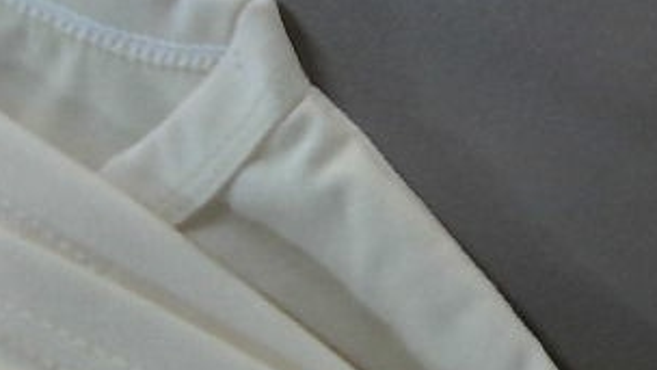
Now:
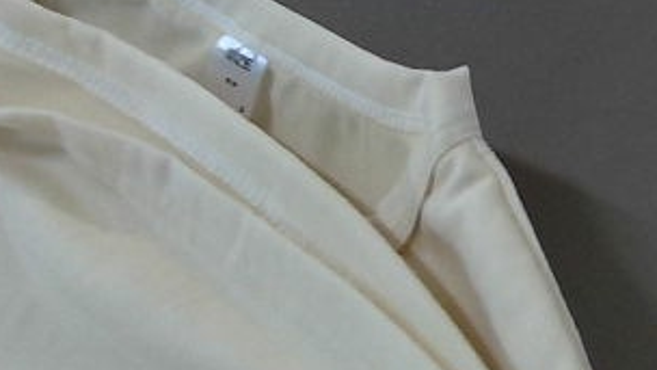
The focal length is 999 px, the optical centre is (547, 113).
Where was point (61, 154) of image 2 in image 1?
out of view
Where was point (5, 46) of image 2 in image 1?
out of view
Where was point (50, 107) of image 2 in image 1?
out of view
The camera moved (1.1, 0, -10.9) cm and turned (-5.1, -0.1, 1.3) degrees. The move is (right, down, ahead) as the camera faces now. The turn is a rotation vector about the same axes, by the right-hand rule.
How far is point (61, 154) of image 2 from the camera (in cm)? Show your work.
Match in image 1: out of view, so can't triangulate
Estimated depth ≈ 26.5 cm
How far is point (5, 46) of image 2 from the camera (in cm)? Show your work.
Match in image 1: out of view, so can't triangulate
Estimated depth ≈ 26.4 cm
